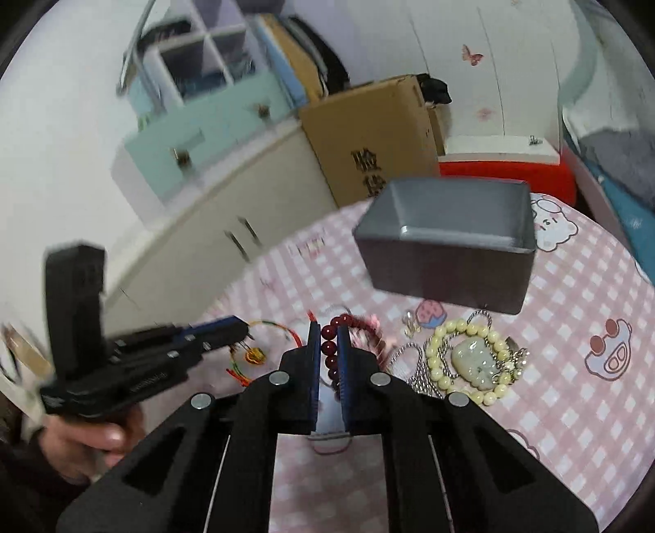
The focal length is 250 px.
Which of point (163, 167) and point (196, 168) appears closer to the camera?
point (163, 167)

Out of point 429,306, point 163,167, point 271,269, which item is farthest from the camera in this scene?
point 163,167

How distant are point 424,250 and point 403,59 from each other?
1463 millimetres

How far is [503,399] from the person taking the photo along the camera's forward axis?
0.395ft

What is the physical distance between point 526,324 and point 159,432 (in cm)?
22.2

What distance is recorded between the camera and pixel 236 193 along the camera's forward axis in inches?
29.15

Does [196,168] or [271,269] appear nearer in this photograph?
[271,269]

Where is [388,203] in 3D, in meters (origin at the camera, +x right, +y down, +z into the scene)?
(0.062, -0.064, 0.244)

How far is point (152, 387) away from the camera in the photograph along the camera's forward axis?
10.4 cm

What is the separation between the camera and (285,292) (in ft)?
0.941

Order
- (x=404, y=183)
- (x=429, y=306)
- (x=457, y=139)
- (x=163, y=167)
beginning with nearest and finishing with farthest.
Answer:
(x=429, y=306)
(x=404, y=183)
(x=163, y=167)
(x=457, y=139)

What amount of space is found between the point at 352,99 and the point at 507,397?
2.937 ft

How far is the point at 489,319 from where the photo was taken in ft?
0.544

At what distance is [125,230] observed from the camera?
0.833 m

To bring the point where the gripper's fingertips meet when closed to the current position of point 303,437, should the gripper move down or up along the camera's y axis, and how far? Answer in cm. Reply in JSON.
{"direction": "down", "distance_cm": 9.0}

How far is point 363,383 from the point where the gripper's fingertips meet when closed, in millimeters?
56

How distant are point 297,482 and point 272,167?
0.896m

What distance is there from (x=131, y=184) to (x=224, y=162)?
363 mm

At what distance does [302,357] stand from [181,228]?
66.4 centimetres

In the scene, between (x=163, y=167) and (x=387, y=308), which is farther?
(x=163, y=167)

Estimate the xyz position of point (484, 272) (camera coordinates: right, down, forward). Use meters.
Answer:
(0.108, 0.004, 0.150)

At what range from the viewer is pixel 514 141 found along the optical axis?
3.105 feet

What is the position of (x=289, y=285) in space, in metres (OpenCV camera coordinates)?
(-0.044, 0.021, 0.294)

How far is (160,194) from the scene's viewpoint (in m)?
0.623

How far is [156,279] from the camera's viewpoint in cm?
55.8

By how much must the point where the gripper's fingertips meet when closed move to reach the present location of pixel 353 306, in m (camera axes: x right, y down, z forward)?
(0.023, 0.001, 0.106)

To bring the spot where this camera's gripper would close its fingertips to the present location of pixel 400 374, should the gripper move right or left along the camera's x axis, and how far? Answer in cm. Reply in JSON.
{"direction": "right", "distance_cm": 5.3}
